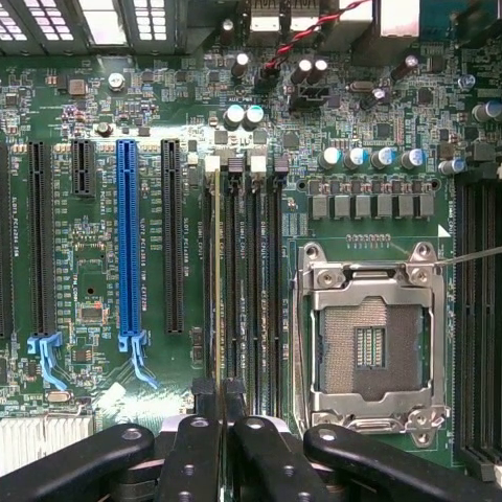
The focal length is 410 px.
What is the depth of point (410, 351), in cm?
20.3
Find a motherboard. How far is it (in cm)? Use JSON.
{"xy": [179, 220], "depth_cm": 19.8}
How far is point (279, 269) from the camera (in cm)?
20.0
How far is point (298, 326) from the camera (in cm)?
20.1
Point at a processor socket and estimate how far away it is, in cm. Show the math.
Position in the image: (367, 318)
Edge pixels: (293, 345), (443, 345)
Size in the image = 443 - 293 = 150 px
Actual size ~ 7.6 cm
Distance = focal length * actual size / size in the image = 410 * 7.6 / 150 = 20.8 cm
